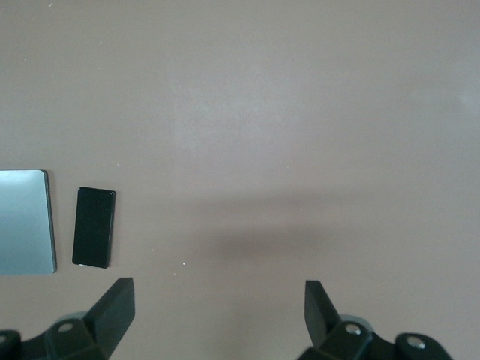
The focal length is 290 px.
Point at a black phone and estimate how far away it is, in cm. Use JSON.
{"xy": [94, 226], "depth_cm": 56.9}
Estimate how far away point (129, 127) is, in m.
0.558
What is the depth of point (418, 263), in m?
0.577
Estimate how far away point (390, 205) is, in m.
0.565
